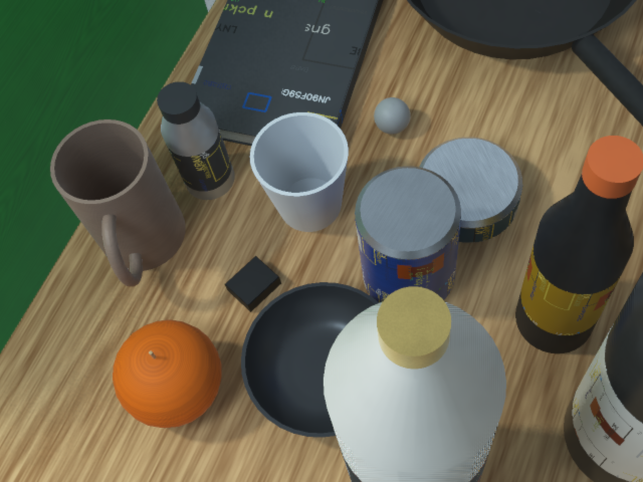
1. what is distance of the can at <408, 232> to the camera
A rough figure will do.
0.59 meters
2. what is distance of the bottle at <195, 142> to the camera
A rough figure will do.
0.67 meters
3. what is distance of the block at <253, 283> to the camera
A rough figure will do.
0.69 meters
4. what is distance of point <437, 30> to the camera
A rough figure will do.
0.78 meters
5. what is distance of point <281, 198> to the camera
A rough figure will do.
0.66 meters
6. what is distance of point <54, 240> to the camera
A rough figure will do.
1.21 meters
